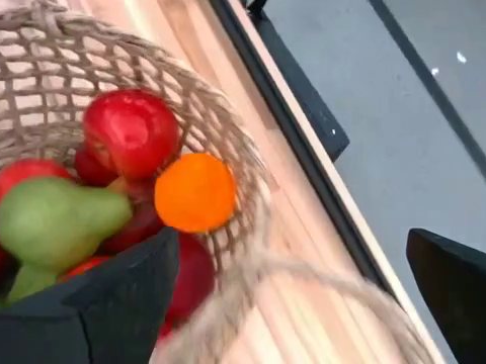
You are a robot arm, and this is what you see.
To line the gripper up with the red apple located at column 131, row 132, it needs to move 12.4cm left.
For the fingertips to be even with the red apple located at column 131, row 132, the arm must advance 17.5cm.
